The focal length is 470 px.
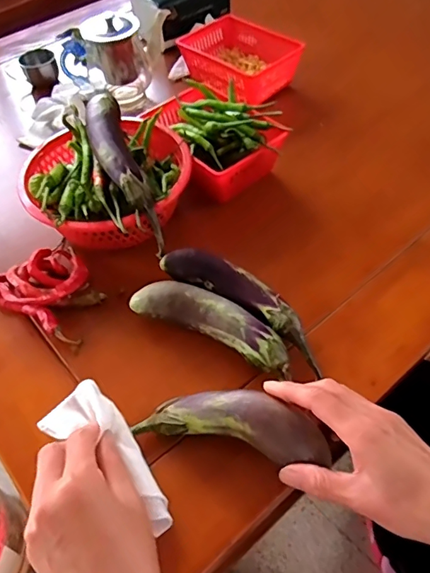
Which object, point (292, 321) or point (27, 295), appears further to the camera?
point (27, 295)

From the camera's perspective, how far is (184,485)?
1.175 ft

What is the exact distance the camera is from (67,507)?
28.4 cm

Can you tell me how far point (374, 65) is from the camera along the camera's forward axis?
723 mm

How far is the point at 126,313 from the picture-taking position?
1.553 ft

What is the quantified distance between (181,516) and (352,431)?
14.1 cm

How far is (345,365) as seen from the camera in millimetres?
417

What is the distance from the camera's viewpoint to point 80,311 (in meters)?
0.471

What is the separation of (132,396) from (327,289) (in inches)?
8.44

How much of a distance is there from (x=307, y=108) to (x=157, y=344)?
1.376ft

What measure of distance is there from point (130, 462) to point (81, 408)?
0.063 meters

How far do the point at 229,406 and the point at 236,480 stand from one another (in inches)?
2.40

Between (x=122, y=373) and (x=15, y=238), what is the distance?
227mm

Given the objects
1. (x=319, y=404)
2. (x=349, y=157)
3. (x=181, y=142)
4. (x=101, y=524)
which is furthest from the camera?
(x=349, y=157)

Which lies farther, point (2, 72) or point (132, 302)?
point (2, 72)

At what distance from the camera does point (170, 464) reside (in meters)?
0.366

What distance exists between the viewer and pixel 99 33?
630 mm

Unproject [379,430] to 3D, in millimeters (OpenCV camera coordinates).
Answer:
(111, 97, 316)

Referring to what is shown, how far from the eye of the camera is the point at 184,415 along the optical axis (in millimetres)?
370

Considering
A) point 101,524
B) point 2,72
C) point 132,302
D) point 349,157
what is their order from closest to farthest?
point 101,524 < point 132,302 < point 349,157 < point 2,72

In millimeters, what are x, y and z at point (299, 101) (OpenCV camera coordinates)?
(123, -269, 682)

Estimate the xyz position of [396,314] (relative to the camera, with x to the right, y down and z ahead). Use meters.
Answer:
(0.174, 0.027, 0.451)

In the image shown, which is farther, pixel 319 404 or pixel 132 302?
pixel 132 302
